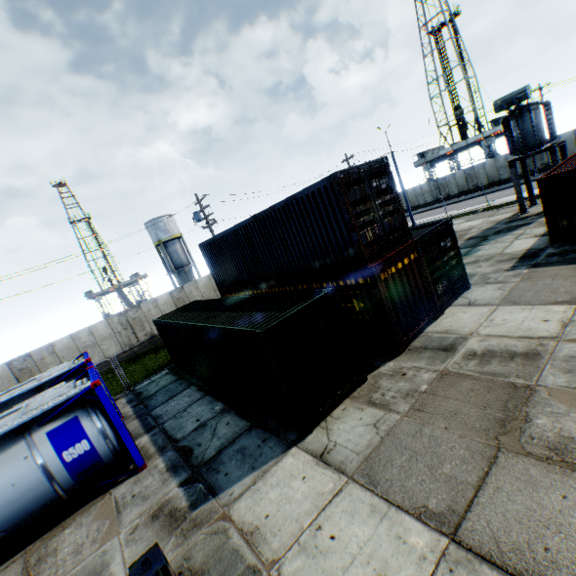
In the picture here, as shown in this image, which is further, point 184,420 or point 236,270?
point 236,270

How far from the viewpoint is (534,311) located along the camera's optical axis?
30.5 ft

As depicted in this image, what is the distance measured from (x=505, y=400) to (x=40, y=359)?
2609cm

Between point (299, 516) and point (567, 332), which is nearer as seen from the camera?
point (299, 516)

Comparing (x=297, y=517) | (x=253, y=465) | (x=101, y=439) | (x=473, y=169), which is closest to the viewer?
(x=297, y=517)

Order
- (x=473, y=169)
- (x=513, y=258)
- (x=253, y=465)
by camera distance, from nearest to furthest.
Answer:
(x=253, y=465), (x=513, y=258), (x=473, y=169)

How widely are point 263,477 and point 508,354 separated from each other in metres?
6.78

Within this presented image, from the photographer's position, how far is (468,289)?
41.3 feet

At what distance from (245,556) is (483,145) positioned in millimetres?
55569

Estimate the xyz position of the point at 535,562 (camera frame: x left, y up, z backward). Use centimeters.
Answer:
(-316, -350, -396)

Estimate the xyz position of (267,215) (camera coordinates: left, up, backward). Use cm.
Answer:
(84, 295, -1263)

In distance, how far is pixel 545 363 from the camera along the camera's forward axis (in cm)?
714

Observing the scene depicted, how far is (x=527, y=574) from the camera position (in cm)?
389

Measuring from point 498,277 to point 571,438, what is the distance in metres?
8.79

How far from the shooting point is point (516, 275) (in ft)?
39.8

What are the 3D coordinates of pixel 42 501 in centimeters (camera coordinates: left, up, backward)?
(629, -547, -812)

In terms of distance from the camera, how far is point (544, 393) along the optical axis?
6362mm

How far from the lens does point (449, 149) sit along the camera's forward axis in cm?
4858

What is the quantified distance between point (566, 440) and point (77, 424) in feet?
36.4

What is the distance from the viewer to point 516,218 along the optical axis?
20.4 metres

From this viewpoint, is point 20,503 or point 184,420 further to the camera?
point 184,420

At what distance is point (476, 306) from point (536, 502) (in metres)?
7.58

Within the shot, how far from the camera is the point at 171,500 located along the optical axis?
7.66m
